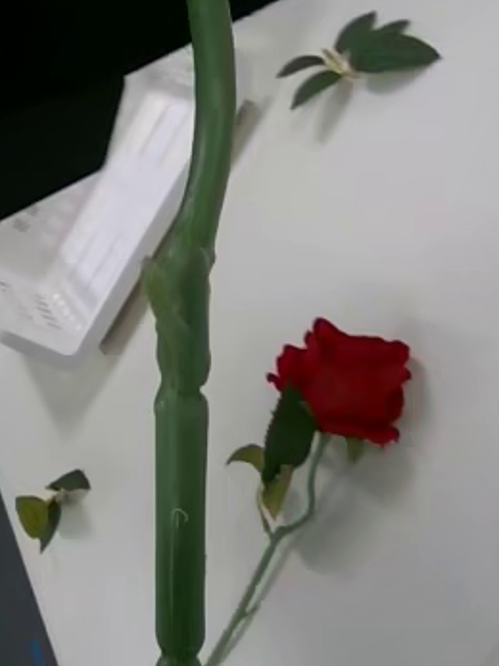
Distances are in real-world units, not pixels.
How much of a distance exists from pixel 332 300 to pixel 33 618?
1.86 metres

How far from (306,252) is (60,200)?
449 millimetres

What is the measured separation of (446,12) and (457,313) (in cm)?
26.5

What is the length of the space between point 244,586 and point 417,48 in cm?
42.2

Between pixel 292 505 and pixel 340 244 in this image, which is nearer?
pixel 292 505

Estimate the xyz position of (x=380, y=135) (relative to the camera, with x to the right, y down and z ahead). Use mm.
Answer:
(101, -154, 600)

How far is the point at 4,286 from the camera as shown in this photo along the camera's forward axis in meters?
0.87

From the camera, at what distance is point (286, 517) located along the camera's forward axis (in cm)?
51.6

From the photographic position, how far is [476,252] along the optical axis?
48.9 cm

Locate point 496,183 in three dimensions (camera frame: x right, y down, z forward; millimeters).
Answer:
(155, -95, 498)

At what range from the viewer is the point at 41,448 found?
0.82m

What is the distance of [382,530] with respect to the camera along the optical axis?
1.505ft

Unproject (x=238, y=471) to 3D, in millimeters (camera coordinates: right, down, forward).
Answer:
(-9, 104, 571)

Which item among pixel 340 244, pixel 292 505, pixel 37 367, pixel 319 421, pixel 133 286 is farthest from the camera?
pixel 37 367

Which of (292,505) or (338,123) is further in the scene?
(338,123)

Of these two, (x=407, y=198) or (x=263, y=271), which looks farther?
(x=263, y=271)

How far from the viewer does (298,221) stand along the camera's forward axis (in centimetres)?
63.4

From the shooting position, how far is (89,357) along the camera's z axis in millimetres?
813

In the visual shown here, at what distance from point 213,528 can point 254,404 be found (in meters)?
0.10

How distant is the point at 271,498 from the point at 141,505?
8.17 inches

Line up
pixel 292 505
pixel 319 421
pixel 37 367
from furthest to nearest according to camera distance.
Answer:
1. pixel 37 367
2. pixel 292 505
3. pixel 319 421

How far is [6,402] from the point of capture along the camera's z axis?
0.94 meters

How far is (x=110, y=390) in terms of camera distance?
2.475 ft
